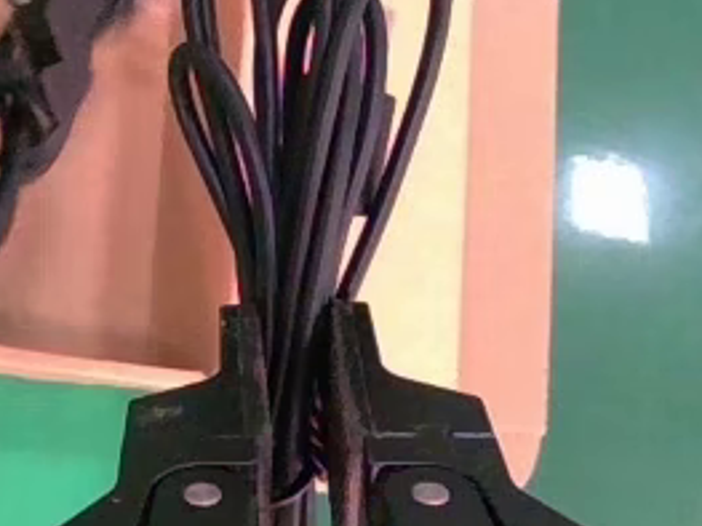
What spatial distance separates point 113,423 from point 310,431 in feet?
1.13

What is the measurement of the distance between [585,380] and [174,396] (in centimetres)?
122.0

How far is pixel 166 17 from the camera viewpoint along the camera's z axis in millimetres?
519

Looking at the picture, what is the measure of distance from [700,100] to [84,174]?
1.16m

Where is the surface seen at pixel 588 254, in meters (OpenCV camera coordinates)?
(0.263, -0.007, 1.352)

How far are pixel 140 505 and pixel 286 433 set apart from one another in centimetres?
3.9

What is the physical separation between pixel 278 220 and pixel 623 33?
4.464 ft

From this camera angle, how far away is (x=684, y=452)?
138.5cm

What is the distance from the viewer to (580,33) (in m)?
1.41

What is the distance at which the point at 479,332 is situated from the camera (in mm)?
601

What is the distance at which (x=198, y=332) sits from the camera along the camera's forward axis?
492mm

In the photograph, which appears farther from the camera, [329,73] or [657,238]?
[657,238]

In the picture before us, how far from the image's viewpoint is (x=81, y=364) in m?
0.42

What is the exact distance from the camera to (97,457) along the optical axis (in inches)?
18.63

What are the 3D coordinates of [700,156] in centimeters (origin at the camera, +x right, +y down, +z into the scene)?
(42.1, -12.8, 148.2)

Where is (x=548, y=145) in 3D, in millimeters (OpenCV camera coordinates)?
(104, -62, 648)

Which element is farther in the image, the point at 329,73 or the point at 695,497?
the point at 695,497

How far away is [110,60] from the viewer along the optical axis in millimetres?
501

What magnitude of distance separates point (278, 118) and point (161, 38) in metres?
0.38

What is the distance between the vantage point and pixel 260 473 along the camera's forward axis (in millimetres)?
120
